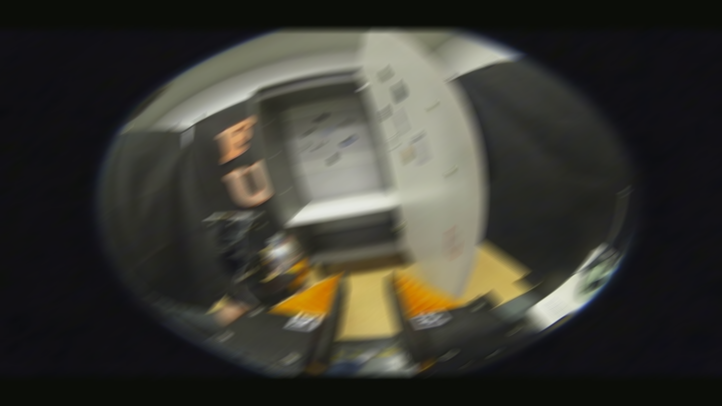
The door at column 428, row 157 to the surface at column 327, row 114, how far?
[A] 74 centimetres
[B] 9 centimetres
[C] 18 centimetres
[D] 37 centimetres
[A]
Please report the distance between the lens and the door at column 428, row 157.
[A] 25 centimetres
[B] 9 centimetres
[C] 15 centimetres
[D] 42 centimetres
[A]
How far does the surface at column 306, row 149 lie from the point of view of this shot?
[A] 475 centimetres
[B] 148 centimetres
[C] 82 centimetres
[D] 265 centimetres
[C]
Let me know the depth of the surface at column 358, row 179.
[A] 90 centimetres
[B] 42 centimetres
[A]
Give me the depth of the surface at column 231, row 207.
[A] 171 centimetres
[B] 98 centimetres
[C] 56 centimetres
[B]
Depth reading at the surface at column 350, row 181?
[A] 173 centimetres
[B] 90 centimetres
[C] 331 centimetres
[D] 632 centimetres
[B]
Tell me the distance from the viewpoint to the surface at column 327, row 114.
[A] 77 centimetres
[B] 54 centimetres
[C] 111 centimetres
[A]
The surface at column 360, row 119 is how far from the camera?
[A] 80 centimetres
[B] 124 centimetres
[A]
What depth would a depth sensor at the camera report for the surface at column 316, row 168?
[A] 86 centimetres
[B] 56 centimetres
[A]
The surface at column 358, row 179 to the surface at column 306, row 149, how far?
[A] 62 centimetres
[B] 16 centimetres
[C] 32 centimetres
[C]
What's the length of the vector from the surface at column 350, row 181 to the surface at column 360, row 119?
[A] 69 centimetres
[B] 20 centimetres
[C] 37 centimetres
[C]
